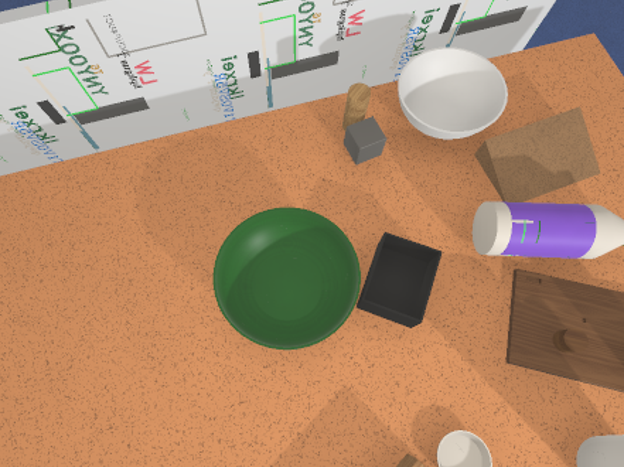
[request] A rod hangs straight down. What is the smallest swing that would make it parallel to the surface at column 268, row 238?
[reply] Roughly 46 degrees
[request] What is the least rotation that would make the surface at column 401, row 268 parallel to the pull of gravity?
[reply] Roughly 90 degrees
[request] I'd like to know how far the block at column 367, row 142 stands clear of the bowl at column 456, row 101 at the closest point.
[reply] Roughly 0.037 m
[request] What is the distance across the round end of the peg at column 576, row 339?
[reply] Roughly 0.025 m
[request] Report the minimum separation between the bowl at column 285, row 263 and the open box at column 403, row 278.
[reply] Roughly 0.007 m
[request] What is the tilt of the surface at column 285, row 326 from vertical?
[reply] Roughly 56 degrees
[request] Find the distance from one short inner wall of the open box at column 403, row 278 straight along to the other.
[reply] Roughly 0.081 m
